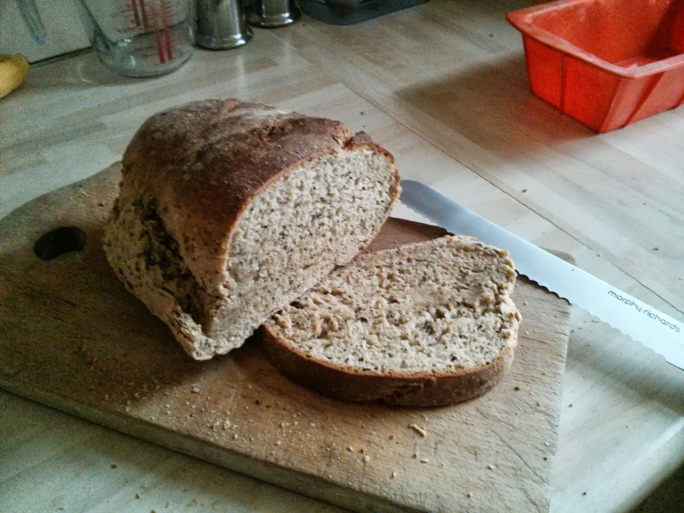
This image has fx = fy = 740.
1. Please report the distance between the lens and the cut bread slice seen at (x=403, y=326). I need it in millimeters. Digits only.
370
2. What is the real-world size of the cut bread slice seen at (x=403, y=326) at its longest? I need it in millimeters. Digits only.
125
